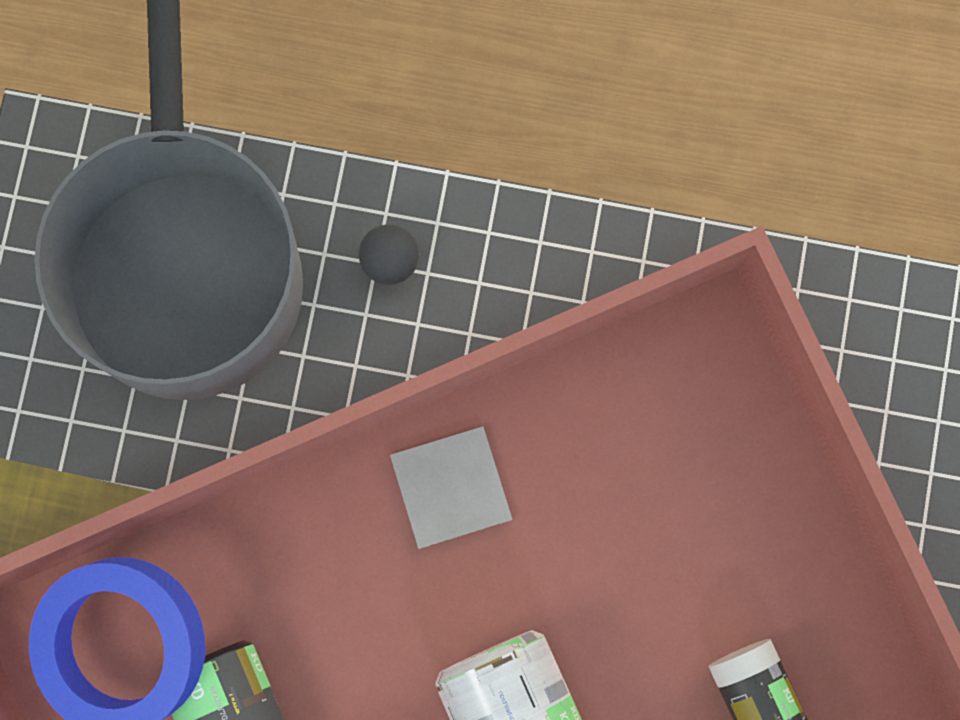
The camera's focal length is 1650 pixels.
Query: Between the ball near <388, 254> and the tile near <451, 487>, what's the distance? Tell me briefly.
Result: Around 0.167 meters, point to point.
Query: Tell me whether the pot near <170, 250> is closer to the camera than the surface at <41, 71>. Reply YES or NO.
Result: YES
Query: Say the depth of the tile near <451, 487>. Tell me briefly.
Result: Depth: 1.146 meters.
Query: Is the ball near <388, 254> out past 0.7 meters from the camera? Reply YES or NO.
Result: YES
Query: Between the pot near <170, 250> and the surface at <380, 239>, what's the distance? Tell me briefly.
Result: Roughly 0.155 meters.
